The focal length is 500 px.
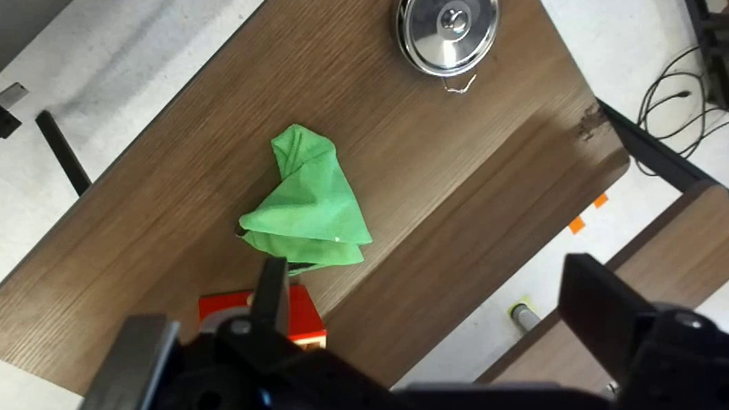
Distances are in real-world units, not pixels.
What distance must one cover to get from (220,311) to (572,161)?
1.451 ft

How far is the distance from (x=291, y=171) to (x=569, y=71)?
322mm

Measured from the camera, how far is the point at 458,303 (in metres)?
0.651

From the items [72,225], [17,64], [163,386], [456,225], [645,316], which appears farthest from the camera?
[17,64]

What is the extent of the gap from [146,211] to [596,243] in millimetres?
1641

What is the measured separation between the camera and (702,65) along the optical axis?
1625 millimetres

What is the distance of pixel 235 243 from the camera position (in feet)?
1.698

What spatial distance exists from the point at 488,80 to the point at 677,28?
4.377 feet

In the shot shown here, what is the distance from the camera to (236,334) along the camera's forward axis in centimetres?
10.8

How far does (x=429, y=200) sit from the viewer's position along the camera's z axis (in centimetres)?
57.5

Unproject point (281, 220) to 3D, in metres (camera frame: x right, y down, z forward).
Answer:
(-0.078, 0.015, 0.472)

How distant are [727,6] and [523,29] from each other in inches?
55.63

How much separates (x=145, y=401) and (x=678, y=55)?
185.6cm

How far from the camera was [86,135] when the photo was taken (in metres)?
1.153

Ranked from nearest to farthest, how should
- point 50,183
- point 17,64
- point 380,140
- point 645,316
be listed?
point 645,316, point 380,140, point 17,64, point 50,183

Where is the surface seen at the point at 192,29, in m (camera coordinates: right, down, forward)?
(-0.390, -0.397, 1.137)

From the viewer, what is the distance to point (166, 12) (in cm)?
110.5

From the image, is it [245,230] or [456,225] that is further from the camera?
[456,225]

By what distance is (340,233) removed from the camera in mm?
501

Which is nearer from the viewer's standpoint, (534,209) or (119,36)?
(534,209)

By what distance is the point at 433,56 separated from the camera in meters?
0.481

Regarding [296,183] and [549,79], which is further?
[549,79]

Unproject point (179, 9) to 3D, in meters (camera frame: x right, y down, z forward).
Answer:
(-0.409, -0.432, 1.111)
